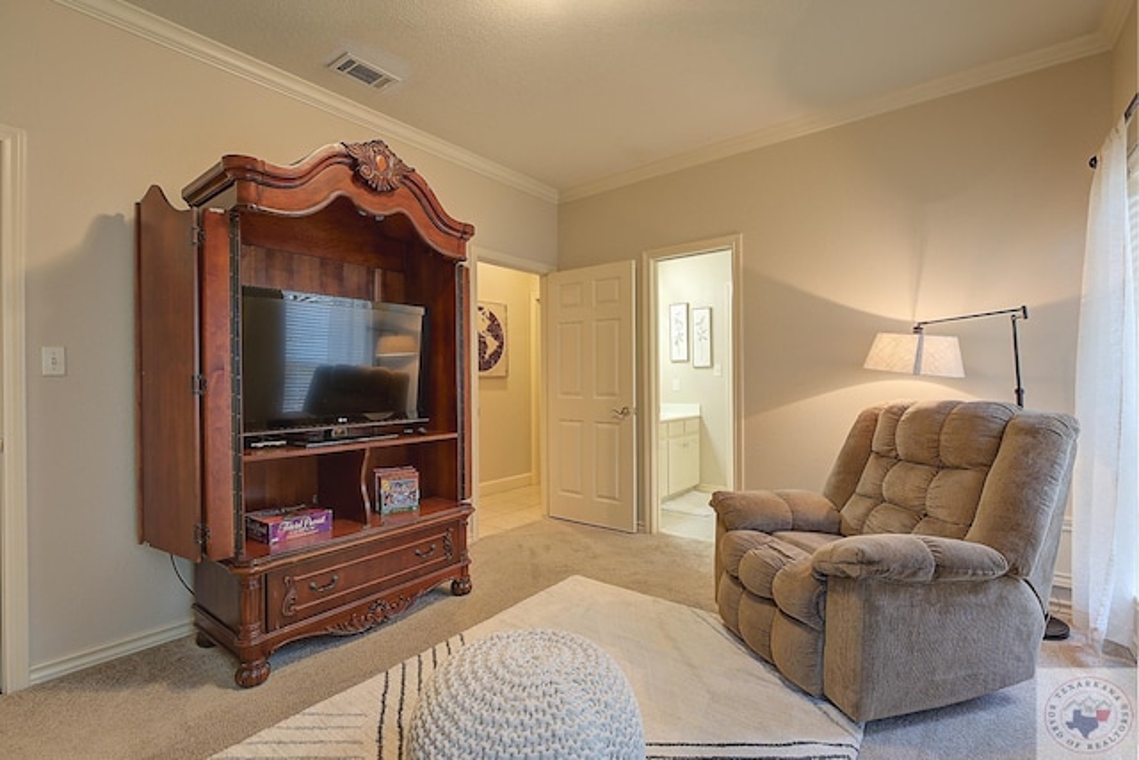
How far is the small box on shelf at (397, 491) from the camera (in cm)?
277.1
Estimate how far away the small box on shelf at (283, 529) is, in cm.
230.3
